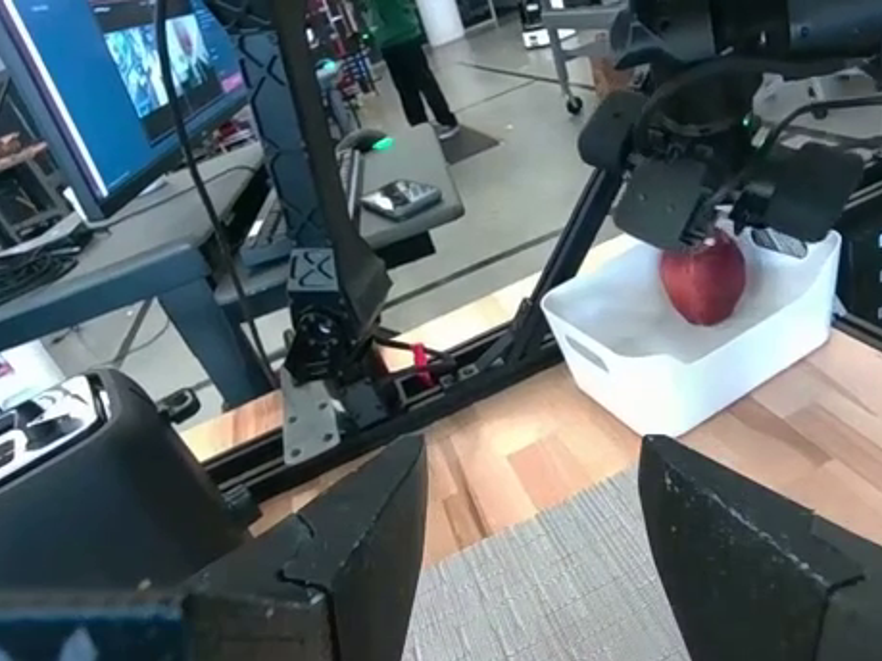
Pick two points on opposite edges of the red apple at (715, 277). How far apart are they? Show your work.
Physical span ≈ 6.3 cm
Edges: (670, 296), (745, 266)
Span in the image = sqrt((745 - 670)^2 + (296 - 266)^2) = 81 px
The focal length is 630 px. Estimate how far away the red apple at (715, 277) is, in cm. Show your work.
Distance from the camera = focal length * physical span / span in the image = 630 * 6.3 / 81 = 49.0 cm
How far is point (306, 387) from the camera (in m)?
0.621
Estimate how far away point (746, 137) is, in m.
0.391
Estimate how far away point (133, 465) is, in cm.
34.3
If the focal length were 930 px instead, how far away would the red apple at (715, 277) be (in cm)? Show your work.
Distance from the camera = focal length * physical span / span in the image = 930 * 6.3 / 81 = 72.3 cm
